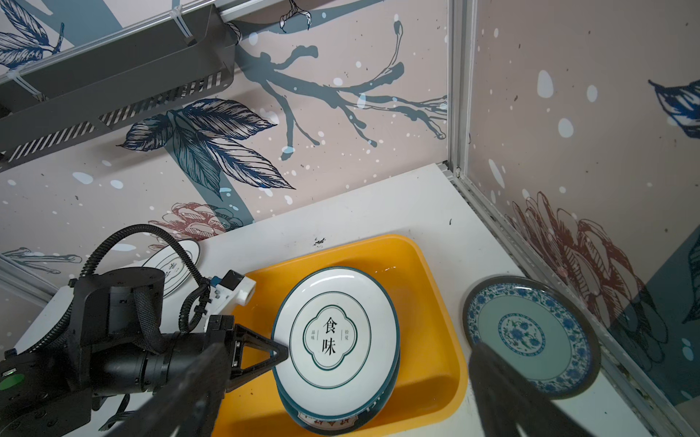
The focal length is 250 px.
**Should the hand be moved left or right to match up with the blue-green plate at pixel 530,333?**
right

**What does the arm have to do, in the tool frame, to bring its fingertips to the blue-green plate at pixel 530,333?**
right by 25.0 cm, down by 19.8 cm, forward by 17.4 cm

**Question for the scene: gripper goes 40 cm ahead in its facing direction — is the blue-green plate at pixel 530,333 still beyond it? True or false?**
false

